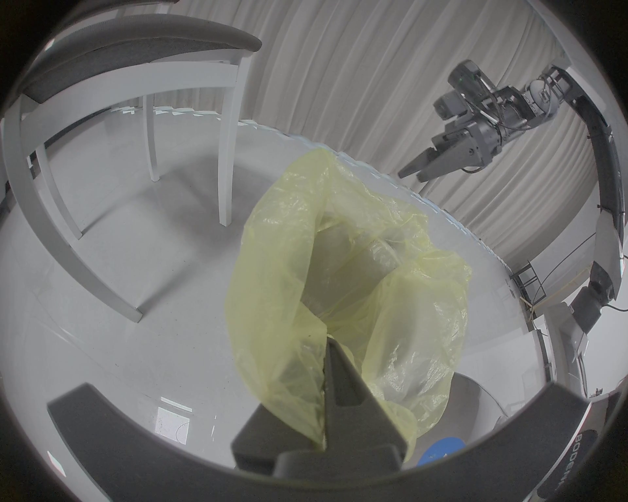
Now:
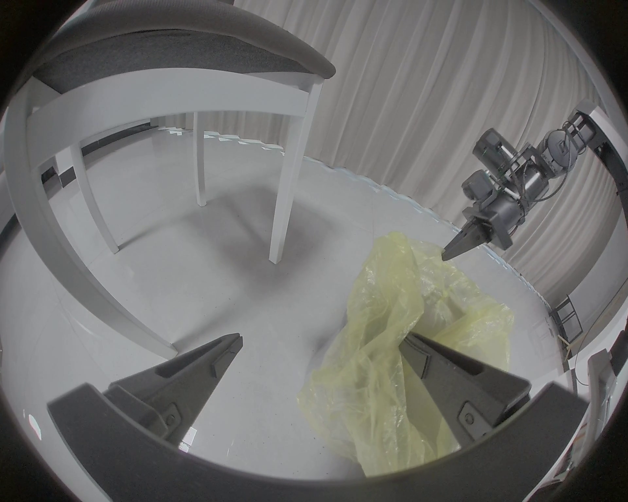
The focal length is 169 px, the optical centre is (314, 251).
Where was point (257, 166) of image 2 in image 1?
[210, 137]
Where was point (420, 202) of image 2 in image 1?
[378, 168]
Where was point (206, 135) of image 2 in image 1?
[159, 111]
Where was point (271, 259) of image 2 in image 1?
[222, 223]
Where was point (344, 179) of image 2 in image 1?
[300, 146]
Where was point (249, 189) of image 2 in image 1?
[202, 160]
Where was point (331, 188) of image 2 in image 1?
[285, 155]
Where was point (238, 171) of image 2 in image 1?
[191, 143]
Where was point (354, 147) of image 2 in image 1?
[310, 114]
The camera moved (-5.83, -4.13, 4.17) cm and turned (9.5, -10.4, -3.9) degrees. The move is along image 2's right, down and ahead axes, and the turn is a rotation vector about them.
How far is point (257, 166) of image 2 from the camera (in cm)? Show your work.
Match in image 1: (210, 137)
Lens distortion: too large to triangulate
Depth by eye ≈ 89.1 cm
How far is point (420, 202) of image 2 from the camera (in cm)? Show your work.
Match in image 1: (378, 168)
Lens distortion: too large to triangulate
Depth by eye ≈ 119.4 cm
